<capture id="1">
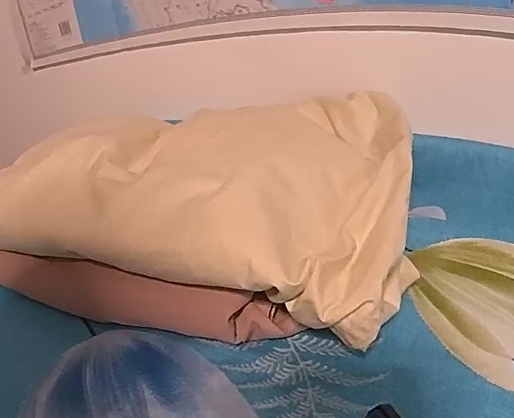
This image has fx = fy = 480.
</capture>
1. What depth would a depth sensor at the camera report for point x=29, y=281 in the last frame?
Point x=29, y=281 in the last frame appears at a camera distance of 26.9 cm.
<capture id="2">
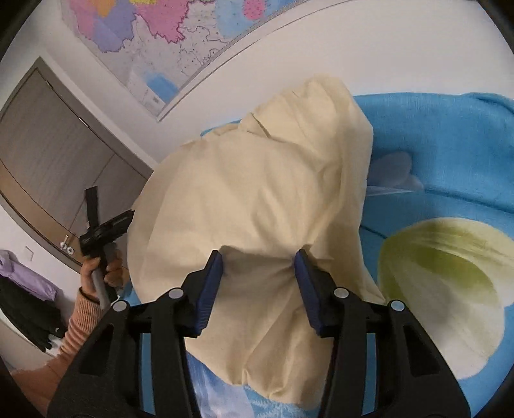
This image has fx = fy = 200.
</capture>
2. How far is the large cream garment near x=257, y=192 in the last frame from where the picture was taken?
The camera depth at the large cream garment near x=257, y=192 in the last frame is 13.2 cm.
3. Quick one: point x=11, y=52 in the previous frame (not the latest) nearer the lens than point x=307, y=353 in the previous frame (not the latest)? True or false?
false
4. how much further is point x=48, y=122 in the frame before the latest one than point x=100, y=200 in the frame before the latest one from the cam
The camera's distance to point x=48, y=122 in the frame before the latest one is greater than its distance to point x=100, y=200 in the frame before the latest one by 45.4 cm.
